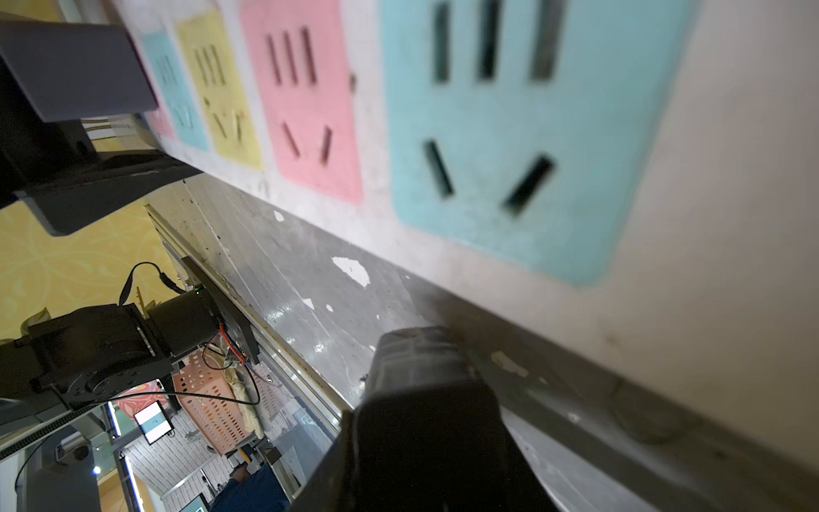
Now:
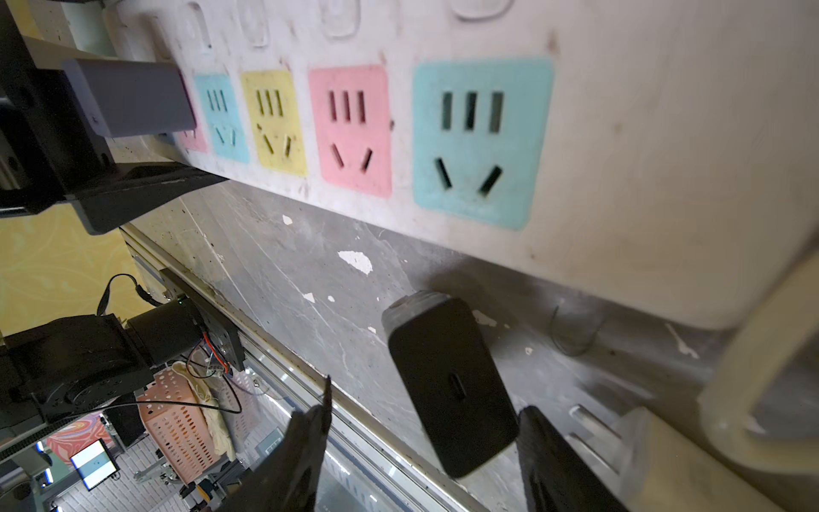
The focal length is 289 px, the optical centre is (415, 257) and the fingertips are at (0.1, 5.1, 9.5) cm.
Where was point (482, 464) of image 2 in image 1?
out of view
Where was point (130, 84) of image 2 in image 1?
[55, 54]
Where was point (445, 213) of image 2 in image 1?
[443, 238]
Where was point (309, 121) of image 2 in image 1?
[253, 88]
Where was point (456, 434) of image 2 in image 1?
out of view
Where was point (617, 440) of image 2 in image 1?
out of view
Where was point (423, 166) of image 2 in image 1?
[405, 154]
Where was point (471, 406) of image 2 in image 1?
out of view
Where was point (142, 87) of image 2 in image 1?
[71, 58]
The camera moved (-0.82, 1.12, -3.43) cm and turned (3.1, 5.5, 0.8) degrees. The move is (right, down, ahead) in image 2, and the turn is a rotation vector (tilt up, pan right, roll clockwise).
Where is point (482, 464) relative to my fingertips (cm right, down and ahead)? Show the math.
Match in image 1: out of view, so can't triangulate
Depth ≈ 9.0 cm
Right of the camera ≈ 2.1 cm
Down from the camera ≈ 6.0 cm
Offset = (right, down, depth) − fingertips = (2.1, 6.0, 9.0) − (0.1, 5.1, 9.5) = (2.0, 0.9, -0.5) cm
Would closing now pinch that exact spot? yes
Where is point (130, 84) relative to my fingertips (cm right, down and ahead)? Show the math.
Match in image 1: (55, 54)
Lens distortion: small
Corrected for the turn = (55, 54) rotated by (-3.1, -5.5, -0.8) degrees = (-12, 56)
Shift in x = -12 − 130 = -142 px
Pixels from centre = -12 − 415 = -427 px
Depth = (focal length × move right − pixels from centre × move ahead) / shift = (289 × (-0.82) − (-427) × (-3.43)) / (-142) = (-236.98 − 1464.61) / (-142) = -1701.59 / (-142) = 12.0 cm
Right of the camera ≈ -12.0 cm
Down from the camera ≈ -6.7 cm
Offset = (right, down, depth) − fingertips = (-12.0, -6.7, 12.0) − (0.1, 5.1, 9.5) = (-12.1, -11.8, 2.5) cm
Would closing now pinch that exact spot? no
